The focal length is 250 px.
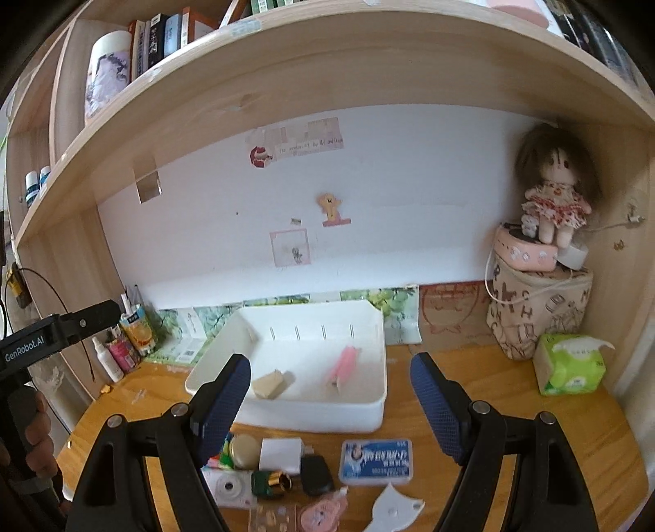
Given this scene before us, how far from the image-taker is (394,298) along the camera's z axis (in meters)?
0.485

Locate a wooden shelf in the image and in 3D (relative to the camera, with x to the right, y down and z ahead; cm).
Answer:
(327, 73), at (-0.7, -35.5, 30.5)

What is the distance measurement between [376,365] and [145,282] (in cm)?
60.8

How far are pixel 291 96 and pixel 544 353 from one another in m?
0.601

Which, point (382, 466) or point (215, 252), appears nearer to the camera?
point (382, 466)

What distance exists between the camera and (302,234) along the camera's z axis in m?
0.449

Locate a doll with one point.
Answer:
(557, 197)

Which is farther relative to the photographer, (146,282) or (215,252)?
(146,282)

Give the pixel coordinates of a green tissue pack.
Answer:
(571,364)

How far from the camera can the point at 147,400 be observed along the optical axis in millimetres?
406

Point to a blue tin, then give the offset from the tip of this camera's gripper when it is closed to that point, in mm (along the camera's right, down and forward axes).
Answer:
(376, 461), offset (52, 169, 119)

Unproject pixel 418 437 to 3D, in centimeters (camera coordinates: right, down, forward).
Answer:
(12.1, 20.7, 29.6)

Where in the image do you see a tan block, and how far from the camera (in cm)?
[268,384], 40.5 cm

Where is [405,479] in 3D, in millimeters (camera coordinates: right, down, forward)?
(85, 219, 222)

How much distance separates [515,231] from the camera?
0.350m

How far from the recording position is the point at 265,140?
37.3 centimetres

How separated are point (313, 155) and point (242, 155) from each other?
0.129 m

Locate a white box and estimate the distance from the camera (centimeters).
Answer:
(282,454), 27.7 centimeters

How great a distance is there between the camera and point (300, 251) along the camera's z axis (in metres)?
0.466

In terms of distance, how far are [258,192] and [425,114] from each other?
0.323 m

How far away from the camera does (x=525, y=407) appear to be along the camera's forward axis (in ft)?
0.910

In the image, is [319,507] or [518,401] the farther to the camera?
[518,401]

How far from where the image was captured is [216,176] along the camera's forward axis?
40.9cm
